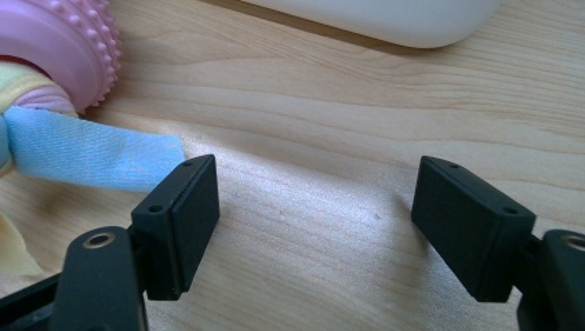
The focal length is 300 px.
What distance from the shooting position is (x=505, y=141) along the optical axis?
0.12 m

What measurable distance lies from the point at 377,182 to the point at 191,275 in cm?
7.0

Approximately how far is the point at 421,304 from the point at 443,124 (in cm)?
7.1

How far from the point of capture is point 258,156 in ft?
0.38

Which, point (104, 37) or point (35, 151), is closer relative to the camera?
point (35, 151)

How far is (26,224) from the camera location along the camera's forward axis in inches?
4.02

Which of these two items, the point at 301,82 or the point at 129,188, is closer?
the point at 129,188

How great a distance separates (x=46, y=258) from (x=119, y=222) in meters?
0.02

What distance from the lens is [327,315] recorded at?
0.09 m

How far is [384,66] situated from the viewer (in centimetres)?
13.7

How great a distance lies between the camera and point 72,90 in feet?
0.33

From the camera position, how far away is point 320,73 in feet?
0.45

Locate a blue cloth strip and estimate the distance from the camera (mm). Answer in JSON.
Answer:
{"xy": [90, 162], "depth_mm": 91}

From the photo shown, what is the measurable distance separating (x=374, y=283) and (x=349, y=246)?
0.01m

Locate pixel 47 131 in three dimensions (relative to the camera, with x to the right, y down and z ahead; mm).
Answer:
(-69, -10, 85)

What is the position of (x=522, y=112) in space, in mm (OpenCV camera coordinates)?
(97, -22, 125)

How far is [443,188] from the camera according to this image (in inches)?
3.02
